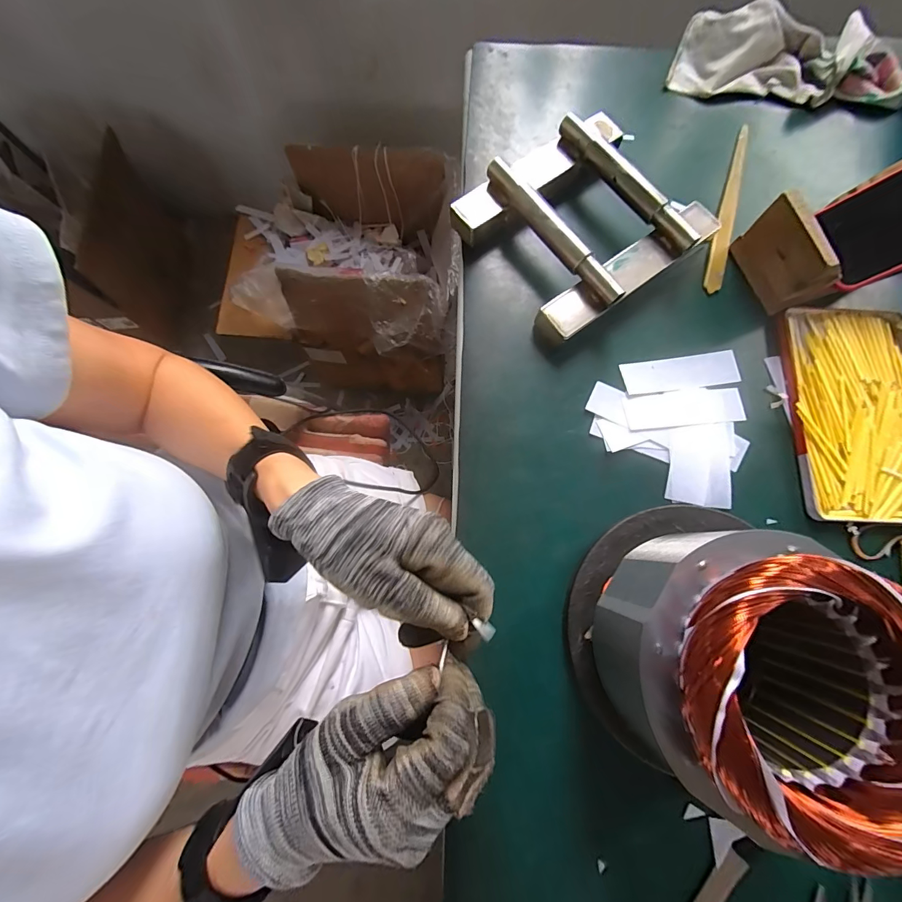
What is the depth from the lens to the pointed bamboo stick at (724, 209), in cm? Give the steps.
Opposite edges: (746, 124), (710, 294)
True size across the view ≈ 18.1 cm
Size in the image = √((746 - 710)² + (294 - 124)²) = 174 px
Focal length ≈ 380 px
Distance = focal length · true size / size in the image = 380 · 18.1 / 174 = 39.5 cm
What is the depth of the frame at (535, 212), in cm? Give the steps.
Opposite edges: (536, 335), (711, 212)
True size across the view ≈ 21.0 cm
Size in the image = √((711 - 536)² + (335 - 212)²) = 214 px
Distance = focal length · true size / size in the image = 380 · 21.0 / 214 = 37.3 cm
